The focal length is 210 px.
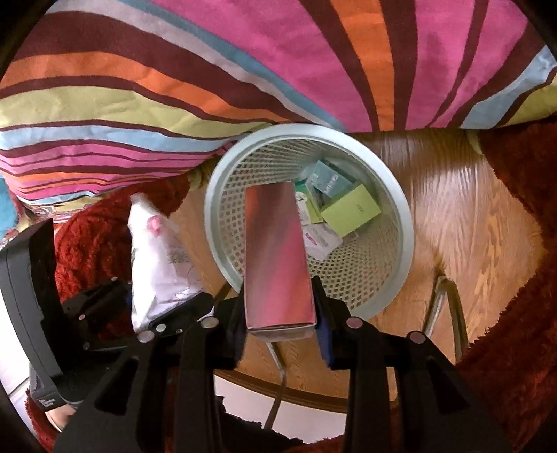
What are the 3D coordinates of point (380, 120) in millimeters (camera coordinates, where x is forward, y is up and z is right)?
(164, 99, 90)

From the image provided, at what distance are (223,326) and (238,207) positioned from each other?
0.239m

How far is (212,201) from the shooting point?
0.851 feet

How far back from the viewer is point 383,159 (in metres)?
0.360

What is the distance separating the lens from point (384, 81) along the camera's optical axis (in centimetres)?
9.3

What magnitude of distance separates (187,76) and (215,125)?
72 millimetres

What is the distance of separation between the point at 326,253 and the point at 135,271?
32.6 centimetres

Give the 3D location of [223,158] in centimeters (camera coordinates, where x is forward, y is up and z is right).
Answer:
(23.0, 7.9, -6.8)

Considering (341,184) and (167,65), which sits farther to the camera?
(341,184)

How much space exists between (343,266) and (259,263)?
0.909 feet

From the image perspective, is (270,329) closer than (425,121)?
Yes

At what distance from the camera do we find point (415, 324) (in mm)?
442

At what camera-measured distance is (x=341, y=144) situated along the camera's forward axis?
0.581ft

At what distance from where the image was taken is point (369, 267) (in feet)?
0.940

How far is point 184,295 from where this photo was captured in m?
0.129

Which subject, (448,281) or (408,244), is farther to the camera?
(448,281)

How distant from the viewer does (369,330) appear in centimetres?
7.0
